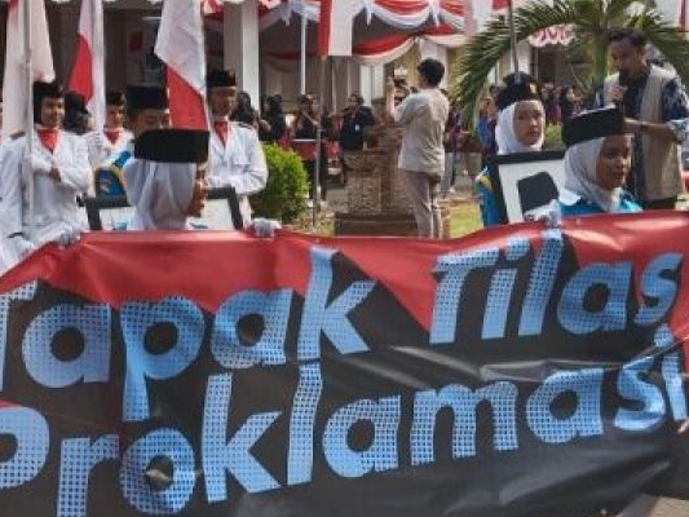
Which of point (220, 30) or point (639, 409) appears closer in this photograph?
point (639, 409)

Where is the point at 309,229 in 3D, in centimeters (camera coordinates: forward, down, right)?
(1827, -35, -43)

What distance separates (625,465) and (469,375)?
67 centimetres

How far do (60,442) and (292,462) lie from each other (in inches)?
29.7

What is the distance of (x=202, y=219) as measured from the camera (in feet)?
20.3

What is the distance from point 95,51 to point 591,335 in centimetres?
684

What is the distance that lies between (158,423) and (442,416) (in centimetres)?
100

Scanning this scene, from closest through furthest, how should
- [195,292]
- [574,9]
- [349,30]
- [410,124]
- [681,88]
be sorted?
[195,292]
[349,30]
[681,88]
[574,9]
[410,124]

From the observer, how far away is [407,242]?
514 centimetres

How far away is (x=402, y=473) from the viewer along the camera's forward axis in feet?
16.3

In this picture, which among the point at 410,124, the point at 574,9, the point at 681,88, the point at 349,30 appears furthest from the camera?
the point at 410,124

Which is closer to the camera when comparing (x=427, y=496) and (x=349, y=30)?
(x=427, y=496)

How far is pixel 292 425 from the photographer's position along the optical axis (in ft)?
15.9

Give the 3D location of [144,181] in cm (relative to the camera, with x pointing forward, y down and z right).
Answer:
(526, -27, -71)

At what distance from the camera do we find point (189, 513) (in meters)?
4.59

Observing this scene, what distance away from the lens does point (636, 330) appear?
18.1 ft

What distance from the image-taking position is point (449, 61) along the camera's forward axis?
109ft

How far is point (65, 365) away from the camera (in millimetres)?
4563

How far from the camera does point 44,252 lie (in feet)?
14.9

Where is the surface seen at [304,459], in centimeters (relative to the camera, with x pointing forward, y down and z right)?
(482, 64, -13)

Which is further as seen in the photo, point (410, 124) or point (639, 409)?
point (410, 124)

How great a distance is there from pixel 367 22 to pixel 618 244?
71.8 ft

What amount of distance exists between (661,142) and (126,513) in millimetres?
5575
